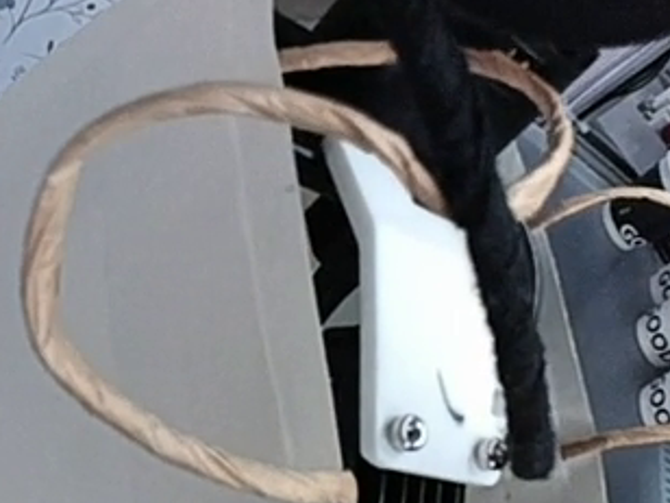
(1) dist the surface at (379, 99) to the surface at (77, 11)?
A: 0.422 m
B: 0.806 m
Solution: A
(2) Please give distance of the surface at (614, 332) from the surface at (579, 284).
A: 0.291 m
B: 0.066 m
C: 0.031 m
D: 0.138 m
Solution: B
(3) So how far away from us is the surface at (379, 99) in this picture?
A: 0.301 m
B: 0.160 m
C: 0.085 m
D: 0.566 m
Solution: B
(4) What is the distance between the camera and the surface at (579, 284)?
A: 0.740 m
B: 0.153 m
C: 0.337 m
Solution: A
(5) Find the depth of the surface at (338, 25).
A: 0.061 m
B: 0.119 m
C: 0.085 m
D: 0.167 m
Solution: D
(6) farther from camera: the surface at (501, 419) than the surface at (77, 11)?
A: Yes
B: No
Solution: B
